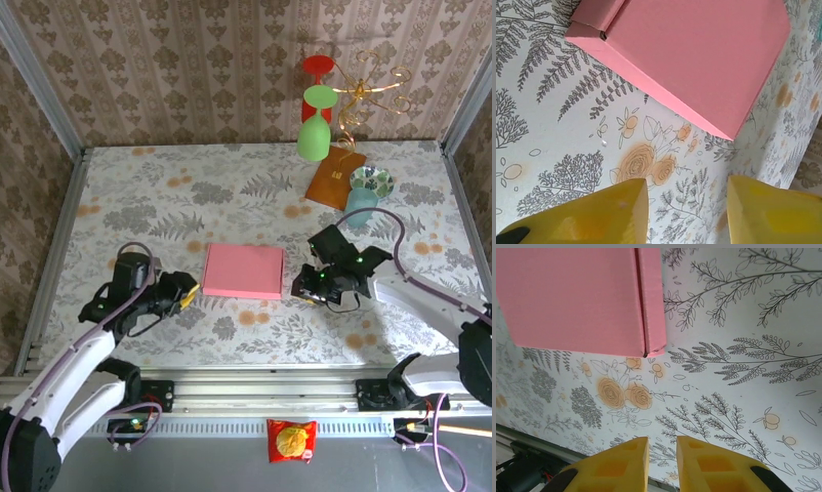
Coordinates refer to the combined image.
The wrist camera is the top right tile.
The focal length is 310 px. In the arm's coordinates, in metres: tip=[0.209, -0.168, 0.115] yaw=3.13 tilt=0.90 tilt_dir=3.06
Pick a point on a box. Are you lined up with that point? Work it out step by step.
Box: pixel (688, 9)
Going straight down, the gripper lands at: (524, 90)
Gap right in the picture ~ 0.089 m
Gap up in the picture ~ 0.025 m
Picture right, in the arm's axes = (cos(yaw), sin(yaw)) = (cos(3.13), sin(3.13)) = (-1.000, 0.012)
Picture up, in the arm's axes = (-sin(yaw), cos(yaw)) = (-0.012, -1.000)
Move = gap right * picture right + gap up * picture up = 0.089 * (-1.000, 0.012) + 0.025 * (-0.012, -1.000) = (-0.089, -0.024) m
Target = tip + move = (0.209, -0.168) + (-0.089, -0.024) = (0.120, -0.192) m
Distance to move = sqrt((-0.089)**2 + (-0.024)**2) = 0.092 m
Lined up (within 0.02 m)? 0.092 >= 0.02, so no
